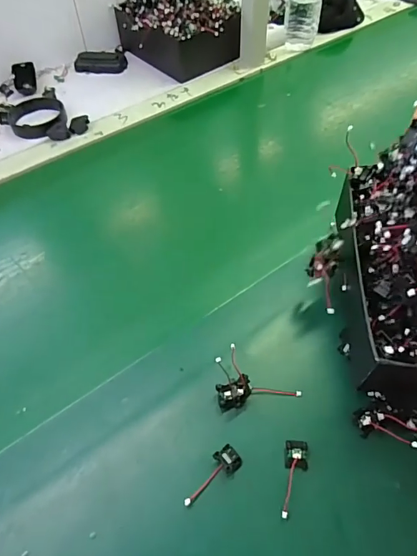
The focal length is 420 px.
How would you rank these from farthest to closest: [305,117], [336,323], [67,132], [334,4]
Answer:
[305,117] → [334,4] → [67,132] → [336,323]

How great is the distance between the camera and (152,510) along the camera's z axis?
40.5 cm

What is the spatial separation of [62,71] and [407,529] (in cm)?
94.0

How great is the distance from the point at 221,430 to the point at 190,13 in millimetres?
738

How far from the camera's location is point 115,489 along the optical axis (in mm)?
414

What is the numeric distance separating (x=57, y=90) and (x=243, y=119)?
39.8 centimetres

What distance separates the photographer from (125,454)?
43.0cm

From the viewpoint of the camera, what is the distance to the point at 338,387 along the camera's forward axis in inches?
17.88

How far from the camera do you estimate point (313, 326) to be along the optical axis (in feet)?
1.632

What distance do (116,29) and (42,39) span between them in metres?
0.160

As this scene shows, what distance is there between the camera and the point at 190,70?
2.622ft

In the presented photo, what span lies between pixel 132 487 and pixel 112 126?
0.578m

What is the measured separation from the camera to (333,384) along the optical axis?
0.456 meters

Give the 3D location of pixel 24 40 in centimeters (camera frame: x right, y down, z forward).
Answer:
(-36.1, -46.8, 81.0)

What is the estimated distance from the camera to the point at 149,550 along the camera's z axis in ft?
1.272

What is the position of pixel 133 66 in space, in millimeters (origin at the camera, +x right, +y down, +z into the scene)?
(-163, -460, 899)

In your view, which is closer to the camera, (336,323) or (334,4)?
(336,323)

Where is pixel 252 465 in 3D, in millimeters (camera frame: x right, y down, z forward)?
(43, 180, 421)

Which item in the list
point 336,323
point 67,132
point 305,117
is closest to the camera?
point 336,323

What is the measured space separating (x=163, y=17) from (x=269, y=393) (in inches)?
28.00

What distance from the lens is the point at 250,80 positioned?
0.864 metres

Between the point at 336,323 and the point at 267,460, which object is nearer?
the point at 267,460
